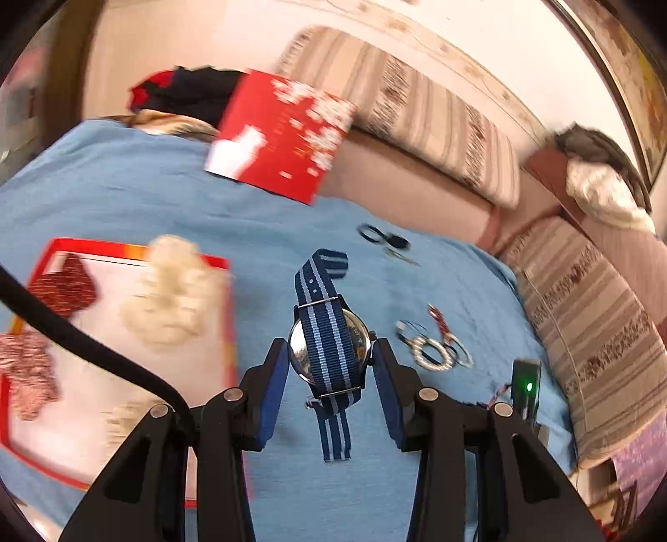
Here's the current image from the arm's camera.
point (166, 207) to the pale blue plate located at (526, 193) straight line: Pale blue plate not visible.
nearer item, point (271, 447) vs point (260, 94): Point (271, 447).
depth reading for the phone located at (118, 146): Not in view.
point (392, 182) depth (from camera): 606 mm.
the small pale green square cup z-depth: Small pale green square cup not visible.
